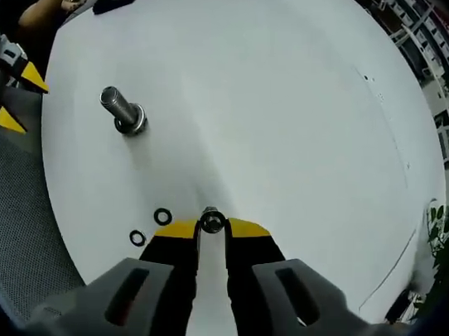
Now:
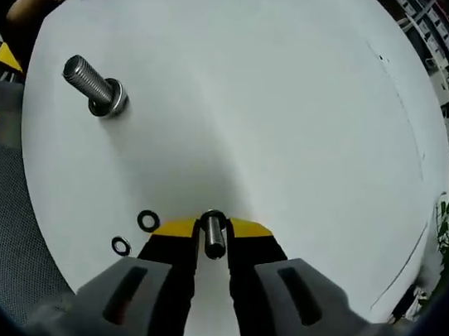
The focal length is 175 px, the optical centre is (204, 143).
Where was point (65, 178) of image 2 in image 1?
[88, 182]
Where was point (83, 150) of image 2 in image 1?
[106, 159]
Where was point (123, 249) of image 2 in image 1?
[140, 240]
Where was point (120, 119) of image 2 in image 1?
[140, 137]
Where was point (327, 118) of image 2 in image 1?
[307, 139]
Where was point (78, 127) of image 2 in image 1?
[101, 140]
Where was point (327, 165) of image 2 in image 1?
[305, 177]
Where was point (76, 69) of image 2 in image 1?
[113, 99]
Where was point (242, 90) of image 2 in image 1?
[237, 117]
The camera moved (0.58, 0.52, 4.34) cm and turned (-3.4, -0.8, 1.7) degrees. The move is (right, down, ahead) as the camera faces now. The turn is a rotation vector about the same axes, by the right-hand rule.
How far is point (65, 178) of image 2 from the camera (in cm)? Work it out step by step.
Same point in image 1: (88, 182)
Lens distortion: too large to triangulate
Depth by eye ≈ 13.2 cm
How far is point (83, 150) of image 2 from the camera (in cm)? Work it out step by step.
Same point in image 1: (106, 159)
Lens distortion: too large to triangulate
Depth by eye ≈ 13.8 cm
